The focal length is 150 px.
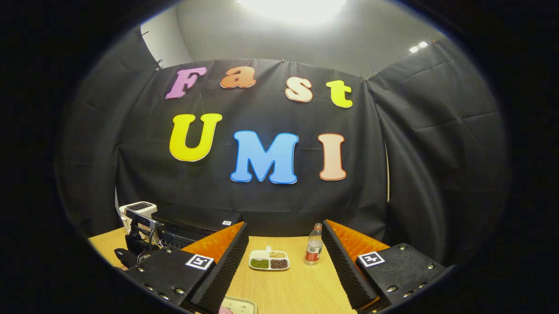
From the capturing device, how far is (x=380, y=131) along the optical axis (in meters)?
0.860

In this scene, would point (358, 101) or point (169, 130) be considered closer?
point (169, 130)

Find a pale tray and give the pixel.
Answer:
(243, 311)

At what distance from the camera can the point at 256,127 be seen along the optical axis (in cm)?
77.3

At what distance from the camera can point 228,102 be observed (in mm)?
783

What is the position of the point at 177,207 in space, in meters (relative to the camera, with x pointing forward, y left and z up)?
(0.524, 0.469, -0.255)

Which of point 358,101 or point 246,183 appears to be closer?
point 246,183

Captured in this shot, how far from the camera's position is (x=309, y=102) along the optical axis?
86.7 cm

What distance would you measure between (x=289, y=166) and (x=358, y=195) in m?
0.472

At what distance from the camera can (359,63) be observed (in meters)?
1.099

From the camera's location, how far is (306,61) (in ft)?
3.602

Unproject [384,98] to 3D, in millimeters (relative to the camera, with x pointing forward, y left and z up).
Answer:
(839, -794, 515)

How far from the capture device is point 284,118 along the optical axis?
810 millimetres

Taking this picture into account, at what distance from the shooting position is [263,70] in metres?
0.878

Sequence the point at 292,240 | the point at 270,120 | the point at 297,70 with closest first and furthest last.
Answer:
the point at 292,240
the point at 270,120
the point at 297,70

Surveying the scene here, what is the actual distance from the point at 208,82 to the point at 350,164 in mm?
1094

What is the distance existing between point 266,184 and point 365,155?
63.9cm

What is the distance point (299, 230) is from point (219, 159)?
0.592 metres
